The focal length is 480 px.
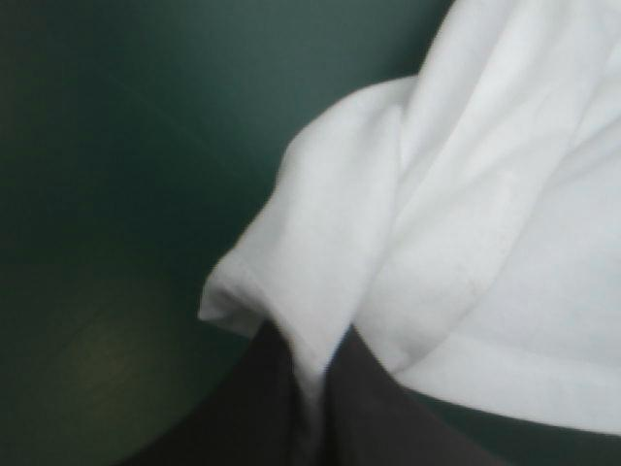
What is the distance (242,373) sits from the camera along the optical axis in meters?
0.08

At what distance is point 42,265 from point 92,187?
0.05 meters

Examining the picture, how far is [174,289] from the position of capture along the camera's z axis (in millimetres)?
253

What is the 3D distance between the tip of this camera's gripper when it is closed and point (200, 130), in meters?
0.16

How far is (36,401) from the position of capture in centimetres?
25.5

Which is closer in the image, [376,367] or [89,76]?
[376,367]

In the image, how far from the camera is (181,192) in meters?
0.25

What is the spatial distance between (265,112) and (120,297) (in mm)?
123

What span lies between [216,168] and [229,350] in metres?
0.10

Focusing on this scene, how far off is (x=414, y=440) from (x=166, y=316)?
0.21 meters

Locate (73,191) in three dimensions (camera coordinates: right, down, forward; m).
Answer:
(-0.119, -0.009, 0.248)

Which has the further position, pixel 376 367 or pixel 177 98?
pixel 177 98

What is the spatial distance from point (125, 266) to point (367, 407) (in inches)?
8.13

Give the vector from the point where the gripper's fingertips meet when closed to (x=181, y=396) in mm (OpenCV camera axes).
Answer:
(-68, 68, 137)

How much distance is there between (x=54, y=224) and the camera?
24.9 centimetres

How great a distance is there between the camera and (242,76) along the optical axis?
24.5 centimetres

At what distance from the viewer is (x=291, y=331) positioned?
99 millimetres

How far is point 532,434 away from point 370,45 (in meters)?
0.22

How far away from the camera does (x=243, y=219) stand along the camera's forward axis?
25.0 centimetres

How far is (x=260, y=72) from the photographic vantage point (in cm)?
24.5

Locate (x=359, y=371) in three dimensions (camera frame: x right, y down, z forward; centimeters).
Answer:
(0.9, 2.8, 8.4)

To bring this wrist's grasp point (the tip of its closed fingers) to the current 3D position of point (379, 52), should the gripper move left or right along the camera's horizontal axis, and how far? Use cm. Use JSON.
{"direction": "right", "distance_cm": 3.6}

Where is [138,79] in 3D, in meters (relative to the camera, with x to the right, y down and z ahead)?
(-0.085, -0.066, 0.244)

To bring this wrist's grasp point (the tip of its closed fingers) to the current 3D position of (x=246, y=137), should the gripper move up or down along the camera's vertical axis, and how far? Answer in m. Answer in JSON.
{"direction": "up", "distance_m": 0.069}

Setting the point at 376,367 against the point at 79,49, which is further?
the point at 79,49
